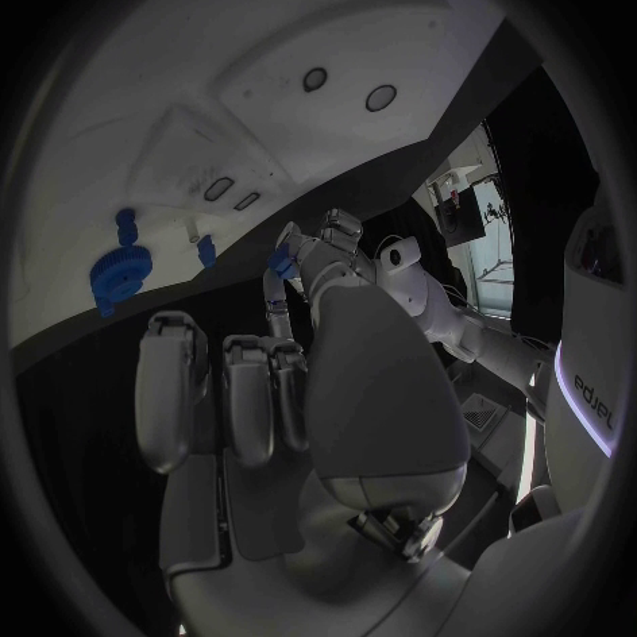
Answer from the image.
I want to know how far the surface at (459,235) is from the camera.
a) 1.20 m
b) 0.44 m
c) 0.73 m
a) 1.20 m
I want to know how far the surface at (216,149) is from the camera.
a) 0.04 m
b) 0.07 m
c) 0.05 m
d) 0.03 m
b) 0.07 m
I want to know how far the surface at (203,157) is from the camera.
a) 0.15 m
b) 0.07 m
b) 0.07 m
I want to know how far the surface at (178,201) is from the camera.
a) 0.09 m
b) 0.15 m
a) 0.09 m
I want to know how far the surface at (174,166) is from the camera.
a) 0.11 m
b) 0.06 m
b) 0.06 m
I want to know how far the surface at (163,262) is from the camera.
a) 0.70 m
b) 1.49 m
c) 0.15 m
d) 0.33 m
c) 0.15 m
